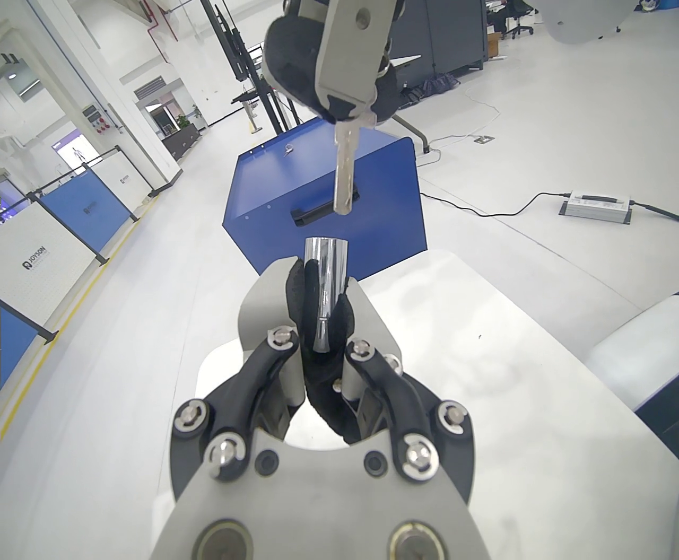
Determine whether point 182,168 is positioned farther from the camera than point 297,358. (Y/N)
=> Y
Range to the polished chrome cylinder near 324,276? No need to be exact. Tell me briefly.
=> Maybe 0.1 metres.
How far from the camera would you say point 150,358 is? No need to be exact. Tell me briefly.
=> Approximately 1.7 metres.
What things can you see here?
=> A robot gripper, a shiny metal piece, part of another robot arm, a blue box with a black handle, a white table and some partition panels.
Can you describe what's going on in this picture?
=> A robot gripper holds a shiny metal piece above a white surface, with another robot tool close by, in a bright indoor workspace.
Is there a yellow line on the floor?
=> Yes, on the left side.
